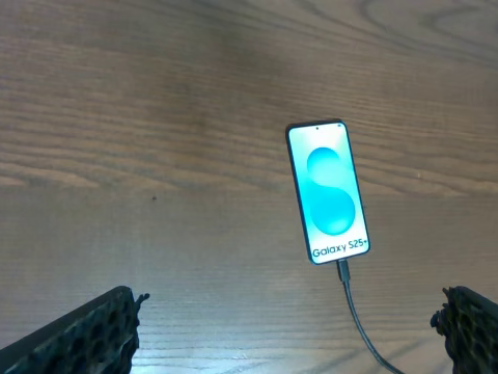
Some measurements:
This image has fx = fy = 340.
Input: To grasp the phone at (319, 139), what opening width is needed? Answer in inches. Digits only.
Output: 3.0
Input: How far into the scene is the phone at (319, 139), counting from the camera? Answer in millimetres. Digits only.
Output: 391
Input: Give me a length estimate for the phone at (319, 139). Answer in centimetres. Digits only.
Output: 15.8
